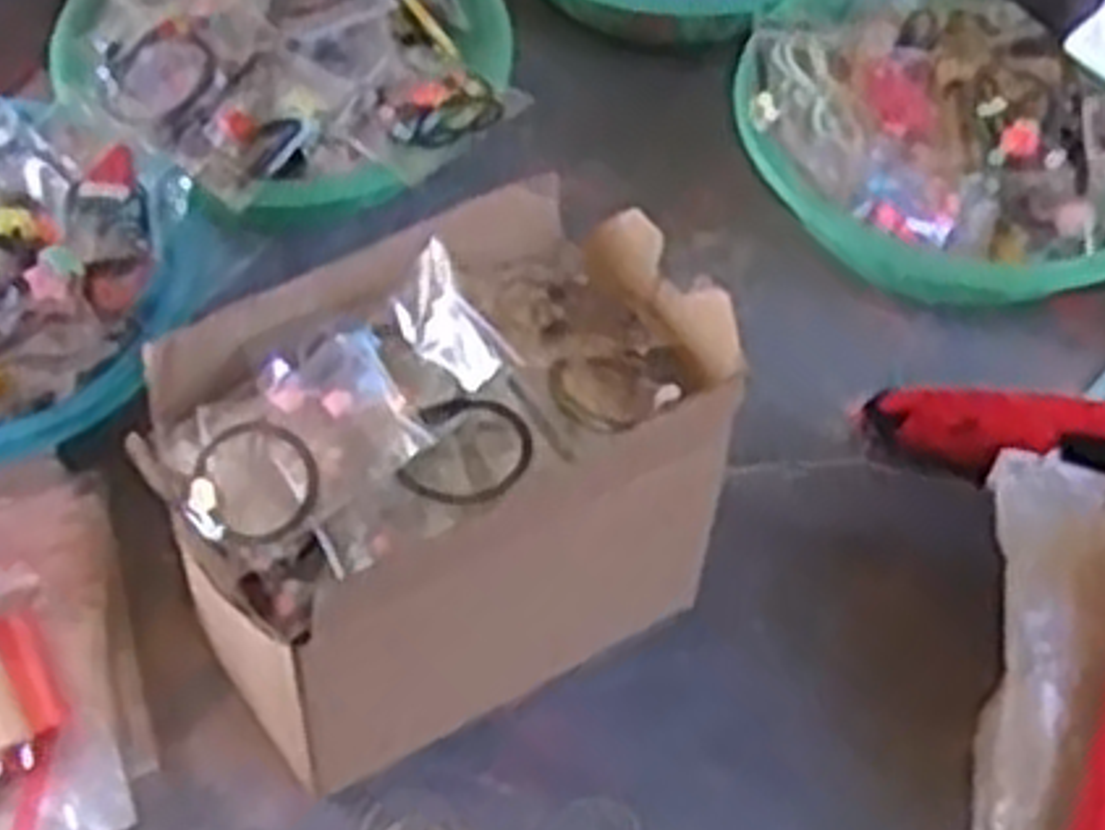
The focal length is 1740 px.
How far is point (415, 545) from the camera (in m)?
0.652
